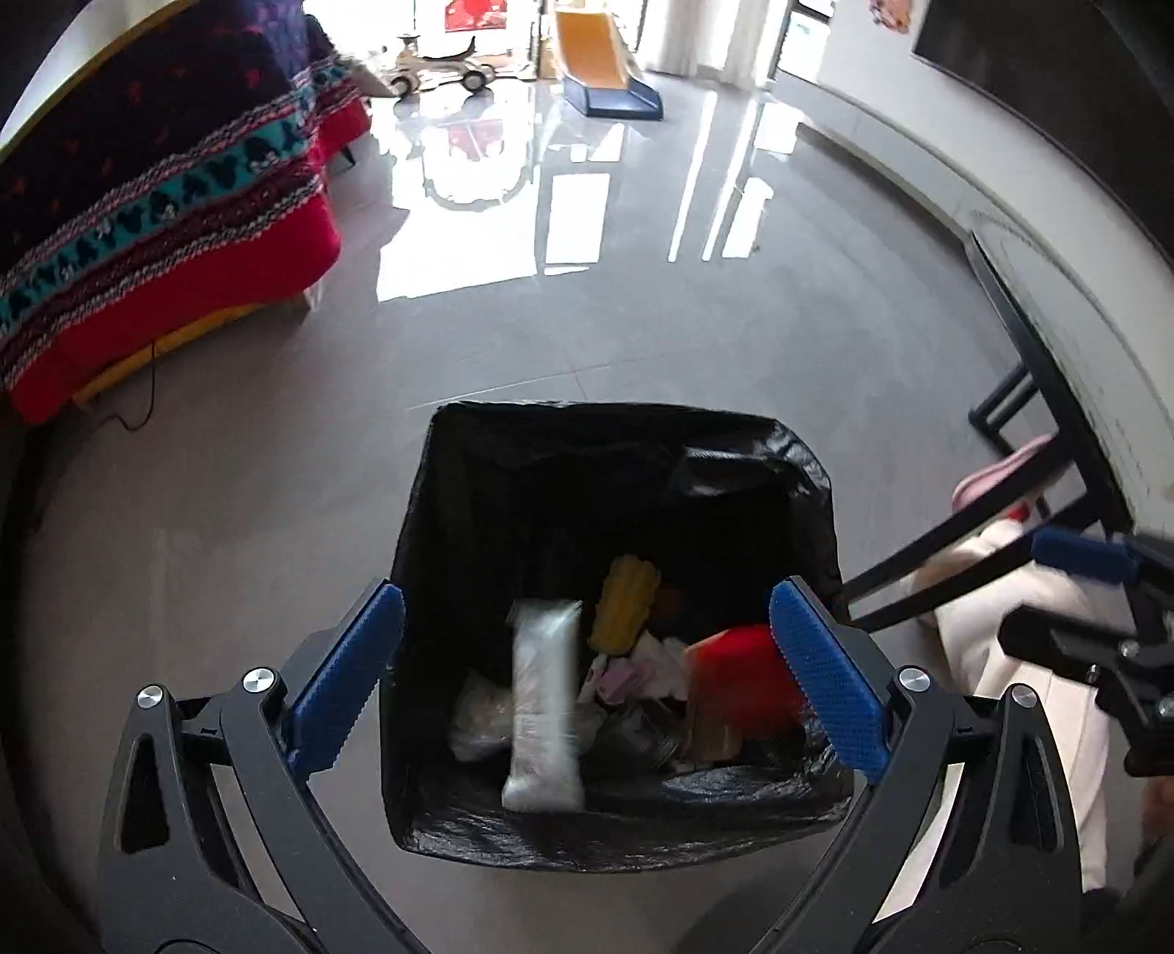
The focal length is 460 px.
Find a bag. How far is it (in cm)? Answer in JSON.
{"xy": [527, 498], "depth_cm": 40.7}
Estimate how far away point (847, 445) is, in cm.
66.6
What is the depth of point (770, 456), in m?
0.35
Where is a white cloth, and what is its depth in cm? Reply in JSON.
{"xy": [963, 641], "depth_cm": 33.1}
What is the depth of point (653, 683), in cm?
43.2
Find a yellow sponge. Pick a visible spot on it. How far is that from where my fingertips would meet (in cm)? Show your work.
Where the fingertips would meet: at (588, 588), depth ≈ 13.1 cm
Yellow sponge: at (629, 588), depth ≈ 45.5 cm
Ahead = object depth − fingertip depth = 45.5 − 13.1 = 32.4 cm
Right of the fingertips ≈ 4.1 cm
Down from the fingertips ≈ 8.7 cm
Total distance = √(ahead² + right² + down²) = √(32.4² + 4.1² + 8.7²) = 33.8 cm
